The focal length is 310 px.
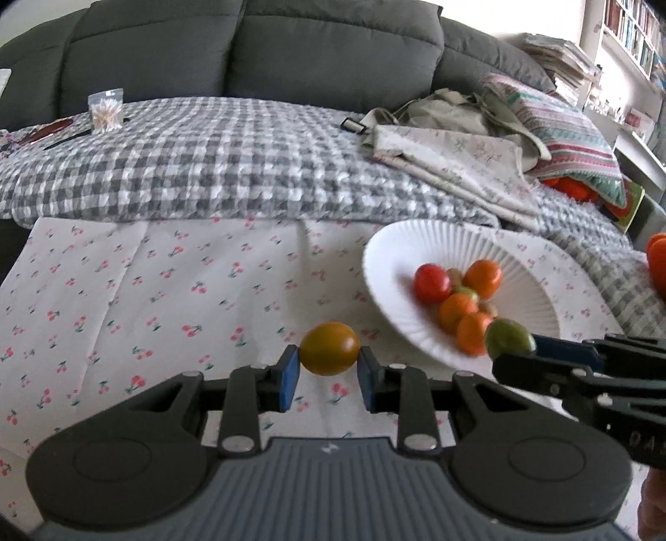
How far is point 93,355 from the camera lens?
0.631ft

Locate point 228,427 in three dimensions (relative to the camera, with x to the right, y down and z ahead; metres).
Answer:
(-0.024, 0.035, 0.065)

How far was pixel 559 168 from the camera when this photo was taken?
0.49 m

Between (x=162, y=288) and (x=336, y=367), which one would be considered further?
(x=162, y=288)

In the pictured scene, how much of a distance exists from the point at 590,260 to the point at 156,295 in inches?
22.71

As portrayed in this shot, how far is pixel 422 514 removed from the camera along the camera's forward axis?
4.0 cm

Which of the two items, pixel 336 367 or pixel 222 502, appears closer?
pixel 222 502

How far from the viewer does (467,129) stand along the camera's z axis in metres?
0.56

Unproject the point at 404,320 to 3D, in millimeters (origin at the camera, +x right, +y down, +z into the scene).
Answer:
(58, 31, 230)

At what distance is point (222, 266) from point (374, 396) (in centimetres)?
23.2

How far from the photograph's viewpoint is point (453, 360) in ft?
0.67

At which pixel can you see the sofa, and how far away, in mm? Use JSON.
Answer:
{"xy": [250, 46], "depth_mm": 641}

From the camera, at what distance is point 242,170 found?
35.1 cm

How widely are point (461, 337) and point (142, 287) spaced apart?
0.28 metres

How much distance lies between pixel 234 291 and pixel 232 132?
0.877 feet

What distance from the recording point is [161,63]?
59.8 centimetres

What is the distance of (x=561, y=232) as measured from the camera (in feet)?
1.37

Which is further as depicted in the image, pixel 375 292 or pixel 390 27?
pixel 390 27
